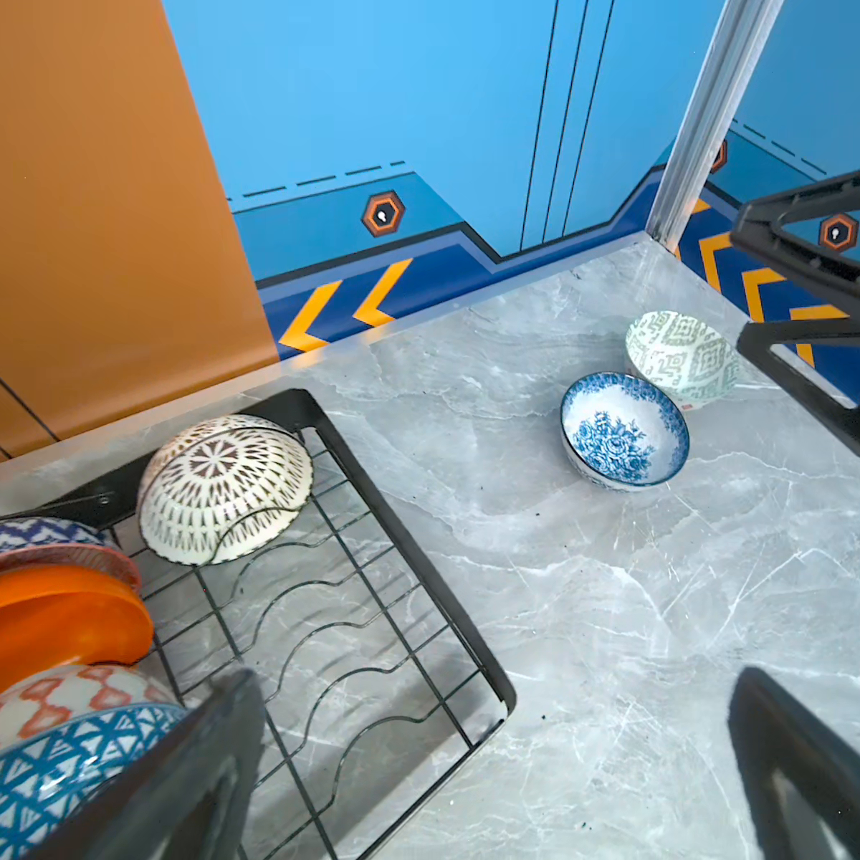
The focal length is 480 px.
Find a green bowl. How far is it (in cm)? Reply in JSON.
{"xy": [683, 357], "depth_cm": 54.4}
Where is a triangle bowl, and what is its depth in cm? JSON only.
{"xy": [38, 778], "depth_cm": 20.0}
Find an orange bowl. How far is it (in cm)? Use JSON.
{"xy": [0, 647], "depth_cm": 25.3}
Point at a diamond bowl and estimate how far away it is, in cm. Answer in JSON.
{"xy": [52, 703], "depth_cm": 22.4}
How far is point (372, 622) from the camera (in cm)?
36.4
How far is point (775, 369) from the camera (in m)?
0.245
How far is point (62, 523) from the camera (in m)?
0.286
